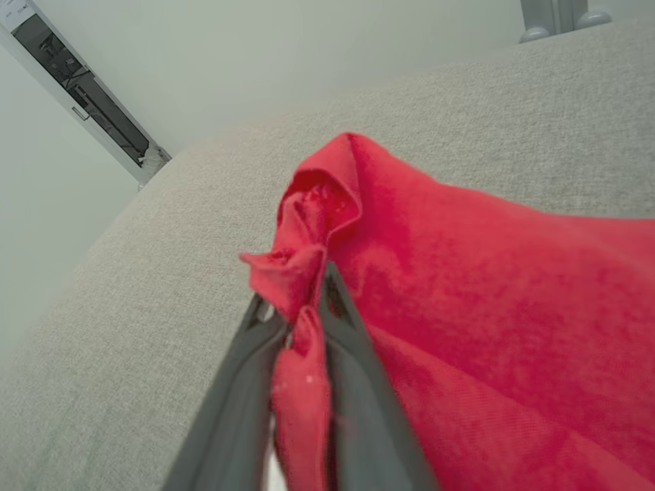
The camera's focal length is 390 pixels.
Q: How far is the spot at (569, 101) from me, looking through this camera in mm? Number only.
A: 237
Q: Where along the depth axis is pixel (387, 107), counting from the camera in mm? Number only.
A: 337
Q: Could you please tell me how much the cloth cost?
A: I can't tell the cloth's price from a photo.
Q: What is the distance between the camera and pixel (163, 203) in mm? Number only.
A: 426
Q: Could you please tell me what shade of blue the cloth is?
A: The cloth isn't blue; it's red.
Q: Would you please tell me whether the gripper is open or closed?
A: Closed on the cloth.
